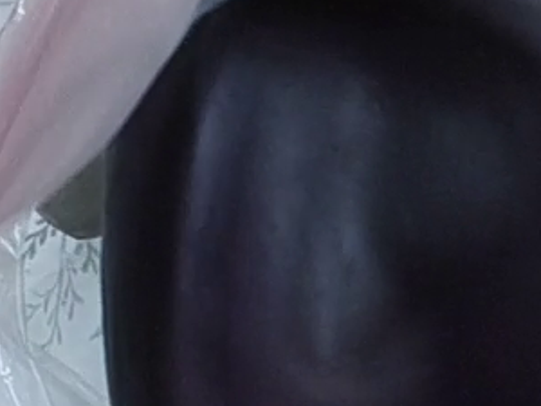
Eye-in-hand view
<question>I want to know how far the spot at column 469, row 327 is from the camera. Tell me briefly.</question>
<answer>The range from the camera to the spot at column 469, row 327 is 0.063 m.</answer>
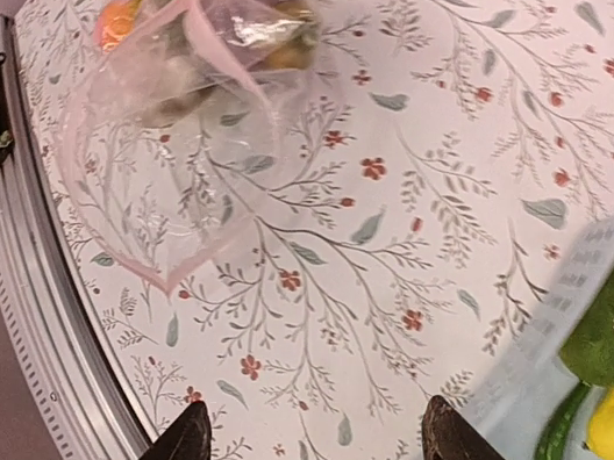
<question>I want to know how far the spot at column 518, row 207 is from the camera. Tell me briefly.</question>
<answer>The range from the camera to the spot at column 518, row 207 is 0.232 m.</answer>
